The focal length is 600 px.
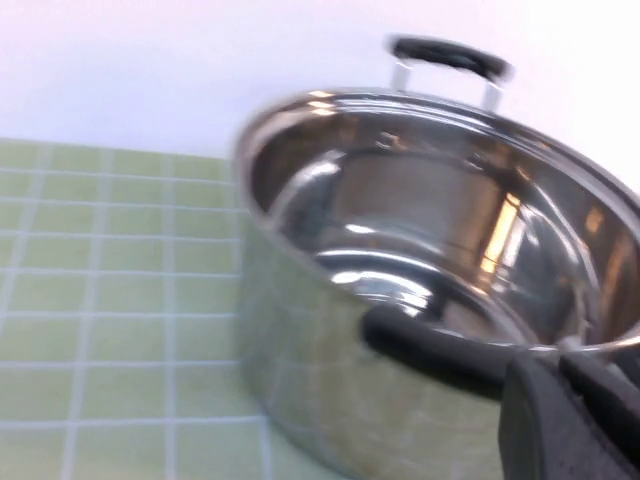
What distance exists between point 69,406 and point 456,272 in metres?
0.262

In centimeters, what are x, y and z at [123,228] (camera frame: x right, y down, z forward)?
(-15.0, -1.5, 47.3)

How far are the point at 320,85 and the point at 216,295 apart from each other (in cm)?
21.0

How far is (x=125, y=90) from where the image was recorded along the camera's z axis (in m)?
0.500

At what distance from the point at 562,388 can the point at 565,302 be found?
0.302 m

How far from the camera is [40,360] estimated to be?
355 mm

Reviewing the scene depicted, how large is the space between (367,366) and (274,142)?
0.163 m

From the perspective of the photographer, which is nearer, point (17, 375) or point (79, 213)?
point (17, 375)

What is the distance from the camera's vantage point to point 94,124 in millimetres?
516

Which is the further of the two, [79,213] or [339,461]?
[79,213]

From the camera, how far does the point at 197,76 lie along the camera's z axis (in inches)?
19.64

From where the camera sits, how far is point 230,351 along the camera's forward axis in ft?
1.268

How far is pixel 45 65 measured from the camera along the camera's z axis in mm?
478

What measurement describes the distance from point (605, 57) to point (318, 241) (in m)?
0.329

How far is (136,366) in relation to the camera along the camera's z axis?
14.30 inches

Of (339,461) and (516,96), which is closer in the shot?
(339,461)

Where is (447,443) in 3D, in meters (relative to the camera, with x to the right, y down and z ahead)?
(0.058, 0.086, 0.268)

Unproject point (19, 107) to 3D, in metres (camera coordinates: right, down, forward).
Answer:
(-0.242, -0.115, 0.498)

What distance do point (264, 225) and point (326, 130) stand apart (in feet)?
0.438

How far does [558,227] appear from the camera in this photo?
38.2cm

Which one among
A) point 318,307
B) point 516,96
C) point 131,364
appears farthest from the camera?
point 516,96

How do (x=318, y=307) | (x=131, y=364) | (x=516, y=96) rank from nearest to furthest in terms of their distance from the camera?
(x=318, y=307), (x=131, y=364), (x=516, y=96)

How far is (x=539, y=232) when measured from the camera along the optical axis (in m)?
0.392
